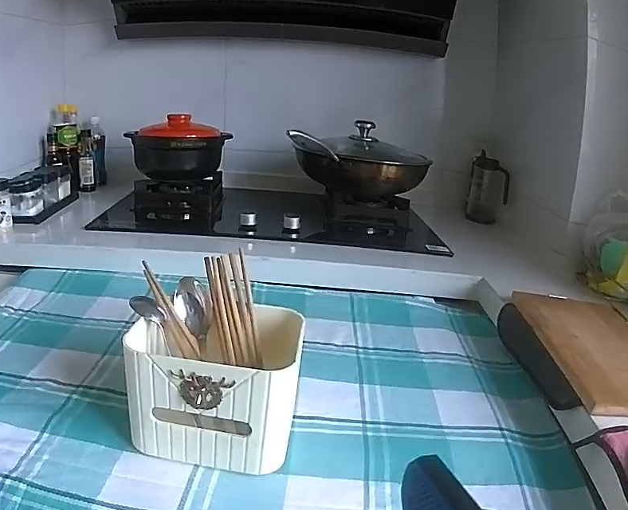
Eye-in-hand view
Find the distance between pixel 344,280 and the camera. 88.7 centimetres
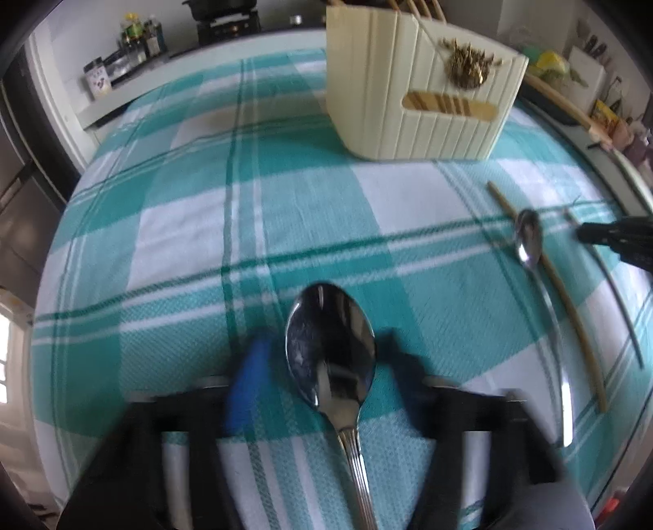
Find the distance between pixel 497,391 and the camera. 10.5 centimetres
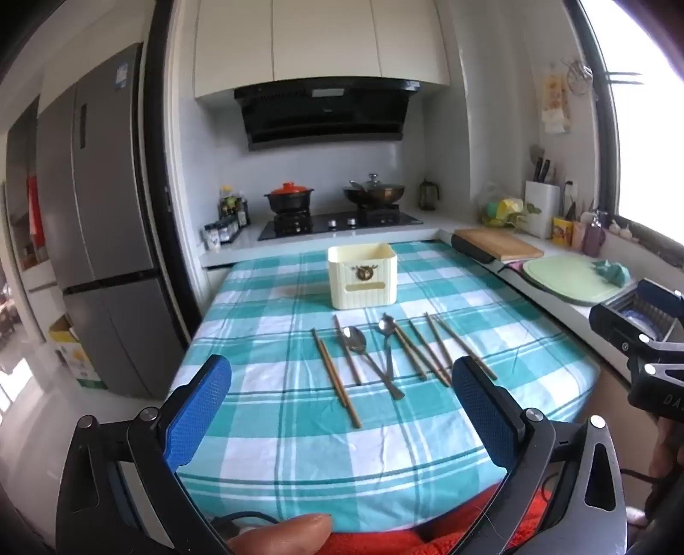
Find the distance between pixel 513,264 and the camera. 65.6 centimetres
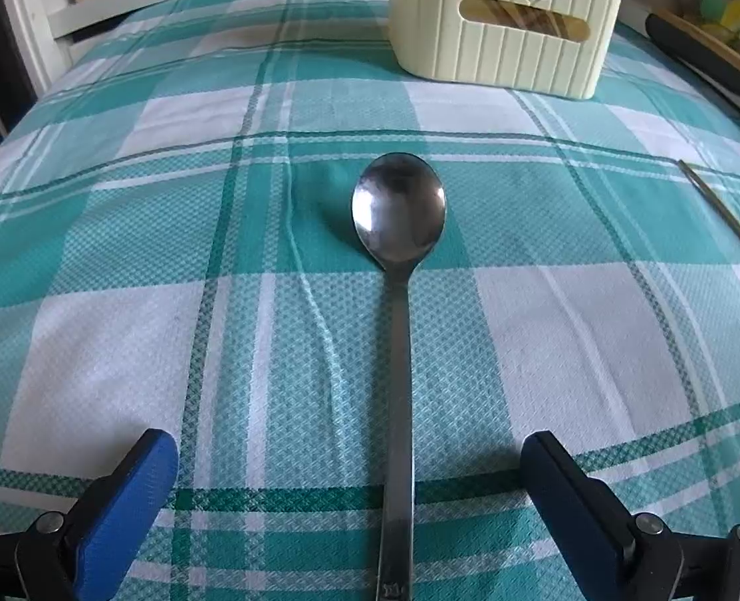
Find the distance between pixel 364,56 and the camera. 28.2 centimetres
